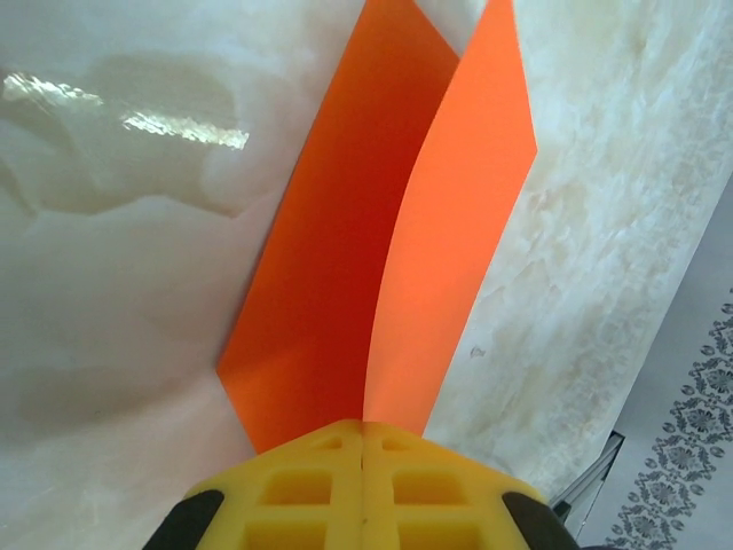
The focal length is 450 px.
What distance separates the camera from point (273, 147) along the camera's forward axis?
3.71 inches

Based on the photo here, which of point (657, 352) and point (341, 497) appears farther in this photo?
point (657, 352)

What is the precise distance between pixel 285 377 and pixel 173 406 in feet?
0.09

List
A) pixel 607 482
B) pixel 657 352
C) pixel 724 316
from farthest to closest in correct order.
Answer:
pixel 607 482 > pixel 657 352 > pixel 724 316

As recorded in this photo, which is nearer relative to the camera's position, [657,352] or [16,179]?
[16,179]

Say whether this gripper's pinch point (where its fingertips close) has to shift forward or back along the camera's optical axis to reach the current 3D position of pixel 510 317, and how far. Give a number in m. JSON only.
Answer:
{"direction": "forward", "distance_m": 0.116}

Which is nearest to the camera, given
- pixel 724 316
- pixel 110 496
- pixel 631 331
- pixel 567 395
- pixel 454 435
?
pixel 110 496

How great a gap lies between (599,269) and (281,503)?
266 millimetres

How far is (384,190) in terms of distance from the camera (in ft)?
0.34

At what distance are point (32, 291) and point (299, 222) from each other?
0.169 ft

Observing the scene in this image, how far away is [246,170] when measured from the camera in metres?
0.09

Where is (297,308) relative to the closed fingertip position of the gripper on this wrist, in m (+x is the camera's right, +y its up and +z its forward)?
(-0.015, 0.027, 0.011)

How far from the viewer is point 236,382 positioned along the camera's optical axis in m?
0.11

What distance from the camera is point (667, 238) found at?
1.235 feet

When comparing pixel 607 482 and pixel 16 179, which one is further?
pixel 607 482

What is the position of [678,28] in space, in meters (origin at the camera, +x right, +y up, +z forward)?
(0.159, 0.125, 0.222)

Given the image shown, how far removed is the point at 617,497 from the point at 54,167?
32.01 inches

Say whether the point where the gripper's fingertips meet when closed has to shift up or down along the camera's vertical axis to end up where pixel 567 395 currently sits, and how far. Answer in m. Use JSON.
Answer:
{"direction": "down", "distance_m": 0.054}

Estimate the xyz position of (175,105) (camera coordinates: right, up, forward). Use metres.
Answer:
(-0.032, 0.030, 0.078)

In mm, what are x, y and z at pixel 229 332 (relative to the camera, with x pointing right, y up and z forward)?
(-30, -13, 105)

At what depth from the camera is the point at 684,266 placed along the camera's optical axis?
0.48 m

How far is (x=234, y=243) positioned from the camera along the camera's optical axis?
0.10 metres

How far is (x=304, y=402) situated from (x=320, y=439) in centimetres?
3.0

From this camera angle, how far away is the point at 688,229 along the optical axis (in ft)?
1.41

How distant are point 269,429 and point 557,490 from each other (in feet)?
1.48

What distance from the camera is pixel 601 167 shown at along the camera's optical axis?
0.22 meters

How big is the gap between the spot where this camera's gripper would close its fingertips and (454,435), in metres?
0.14
